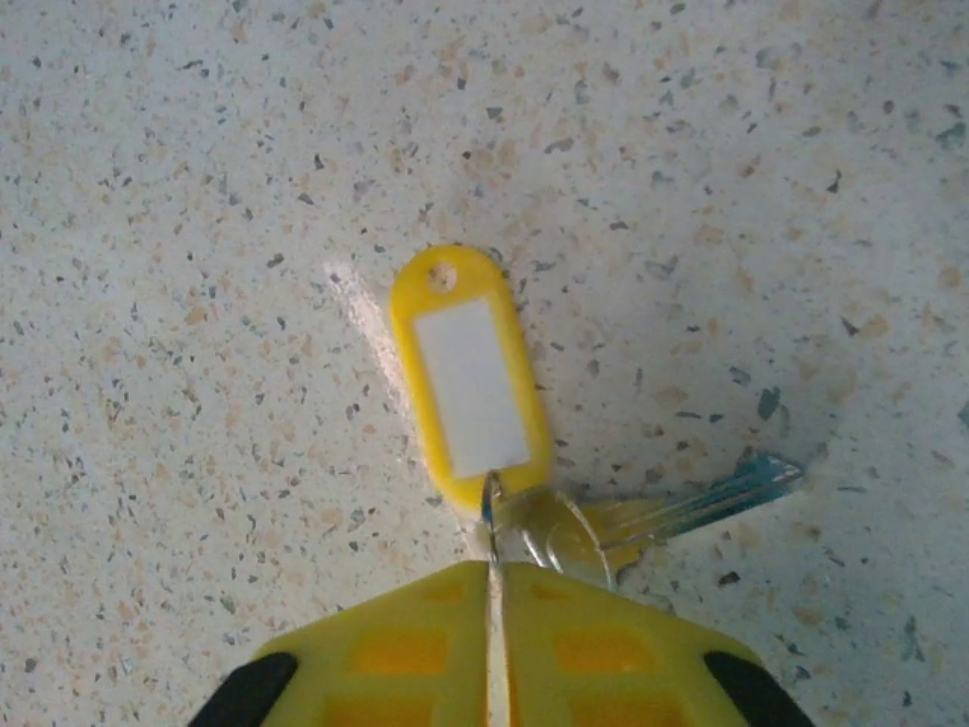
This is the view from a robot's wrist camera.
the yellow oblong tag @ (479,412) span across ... 2.3 centimetres
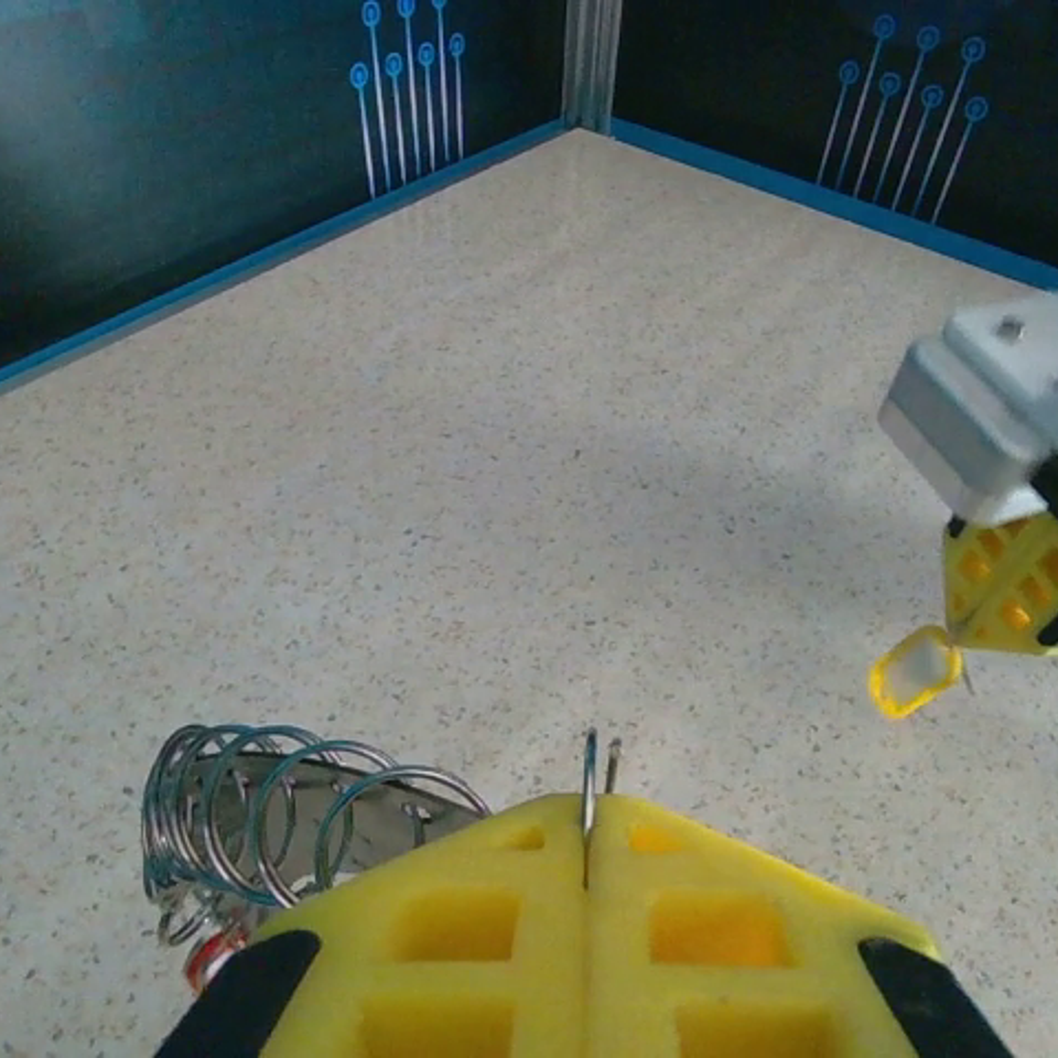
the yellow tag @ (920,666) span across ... 2.1 centimetres
